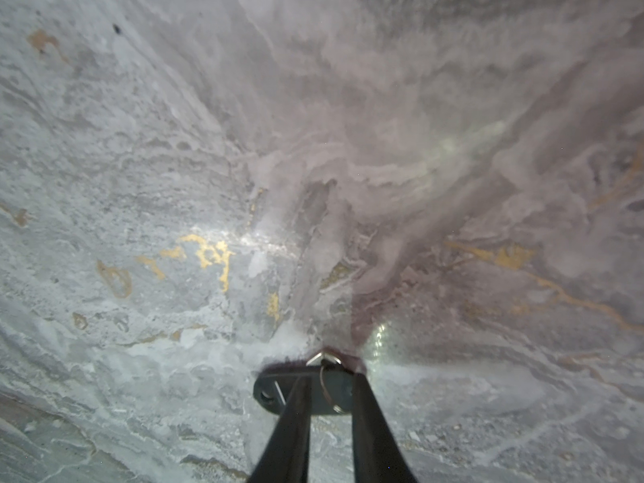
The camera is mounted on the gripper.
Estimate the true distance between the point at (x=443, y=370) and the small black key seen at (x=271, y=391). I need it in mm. I'd say 70 millimetres.
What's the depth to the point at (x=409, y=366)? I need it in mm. The depth is 104 millimetres.
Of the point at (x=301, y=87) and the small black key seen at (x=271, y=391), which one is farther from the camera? It would be the small black key seen at (x=271, y=391).
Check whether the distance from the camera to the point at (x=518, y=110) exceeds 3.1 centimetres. Yes
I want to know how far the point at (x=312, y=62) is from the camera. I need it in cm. About 7.0 centimetres from the camera.
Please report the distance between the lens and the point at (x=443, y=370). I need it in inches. 4.0 inches or so.
